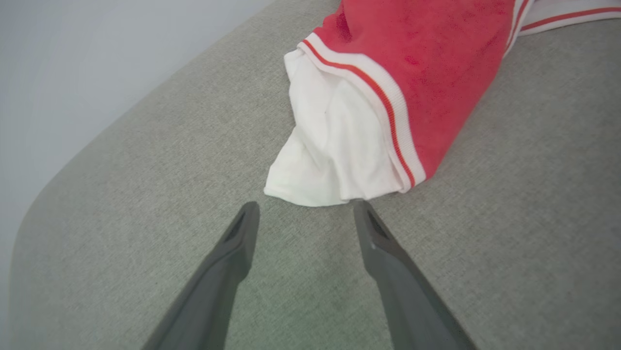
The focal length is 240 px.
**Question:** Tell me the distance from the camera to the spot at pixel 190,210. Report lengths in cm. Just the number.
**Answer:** 18.0

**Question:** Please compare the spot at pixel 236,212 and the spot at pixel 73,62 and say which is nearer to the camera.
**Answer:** spot at pixel 236,212

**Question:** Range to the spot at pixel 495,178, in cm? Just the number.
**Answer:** 13.1

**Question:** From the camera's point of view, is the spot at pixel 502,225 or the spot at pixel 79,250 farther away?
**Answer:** spot at pixel 79,250

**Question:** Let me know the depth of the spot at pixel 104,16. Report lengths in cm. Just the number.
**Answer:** 31.3

